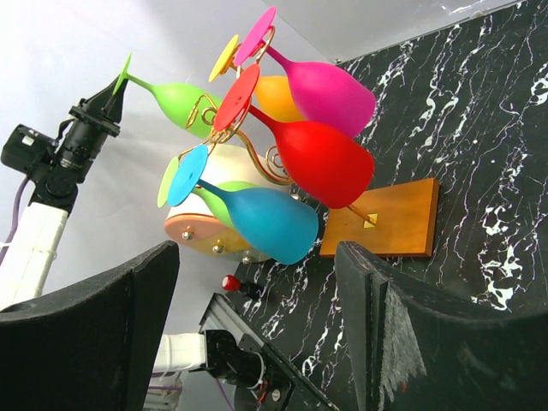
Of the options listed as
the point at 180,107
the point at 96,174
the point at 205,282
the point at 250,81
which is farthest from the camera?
the point at 205,282

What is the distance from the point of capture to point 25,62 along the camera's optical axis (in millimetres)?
648

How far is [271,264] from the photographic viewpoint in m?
0.777

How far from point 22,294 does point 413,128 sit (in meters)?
0.657

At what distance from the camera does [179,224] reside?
0.656 metres

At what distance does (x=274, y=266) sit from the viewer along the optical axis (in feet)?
2.501

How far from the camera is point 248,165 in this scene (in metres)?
0.673

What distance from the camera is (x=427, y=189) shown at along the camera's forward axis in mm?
499

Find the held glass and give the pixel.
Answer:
(175, 98)

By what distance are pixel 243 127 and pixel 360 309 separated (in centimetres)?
81.4

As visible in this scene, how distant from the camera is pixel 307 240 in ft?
1.337

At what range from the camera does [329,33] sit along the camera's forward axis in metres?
0.862

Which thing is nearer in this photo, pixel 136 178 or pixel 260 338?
pixel 260 338

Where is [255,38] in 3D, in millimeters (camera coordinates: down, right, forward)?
(-189, -21, 371)

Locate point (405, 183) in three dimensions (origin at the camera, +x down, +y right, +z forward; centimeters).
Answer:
(-4.0, 20.9, 53.7)

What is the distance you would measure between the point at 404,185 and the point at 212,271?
0.565 meters

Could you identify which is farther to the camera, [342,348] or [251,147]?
[342,348]

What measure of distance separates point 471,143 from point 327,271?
1.035ft
